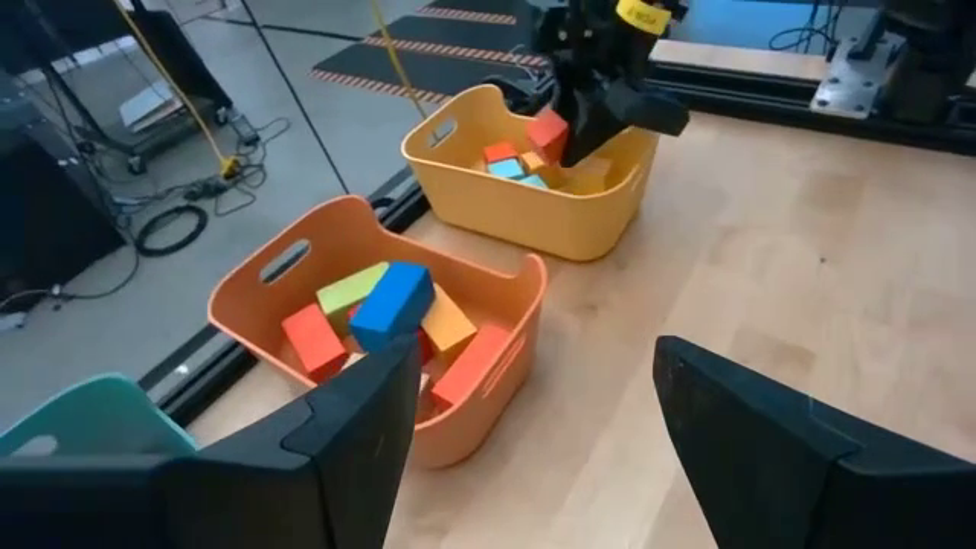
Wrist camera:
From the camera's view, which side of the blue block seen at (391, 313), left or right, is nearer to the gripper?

right

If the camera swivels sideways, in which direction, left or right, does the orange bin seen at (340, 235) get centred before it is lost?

left

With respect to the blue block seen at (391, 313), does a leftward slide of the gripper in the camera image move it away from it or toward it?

toward it

